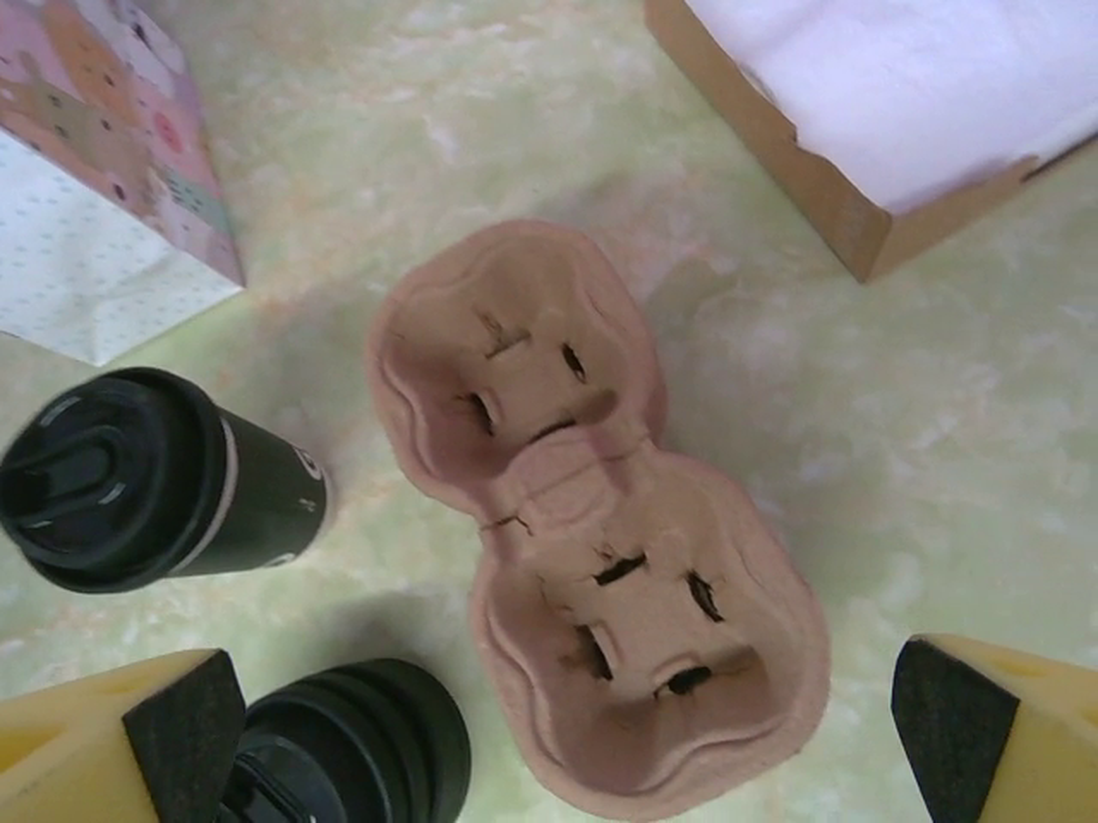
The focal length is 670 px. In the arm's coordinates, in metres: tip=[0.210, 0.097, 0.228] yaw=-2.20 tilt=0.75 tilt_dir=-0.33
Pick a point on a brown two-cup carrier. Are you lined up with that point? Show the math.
Brown two-cup carrier: at (584, 566)
Spot straight below the gripper: (686, 626)
Gap right in the image ~ -0.036 m
Gap up in the image ~ 0.023 m
Image right, in the arm's axes = (cos(yaw), sin(yaw)) = (cos(-2.20), sin(-2.20)) = (-0.589, -0.808)
Image up, in the arm's axes = (-sin(yaw), cos(yaw)) = (0.808, -0.589)
Move = gap right * image right + gap up * image up = -0.036 * (-0.589, -0.808) + 0.023 * (0.808, -0.589) = (0.040, 0.016) m
Goal = tip + move = (0.210, 0.097) + (0.040, 0.016) = (0.250, 0.113) m
Distance to move = sqrt(0.040**2 + 0.016**2) = 0.043 m
Lined up (within 0.02 m)? 0.043 >= 0.02, so no
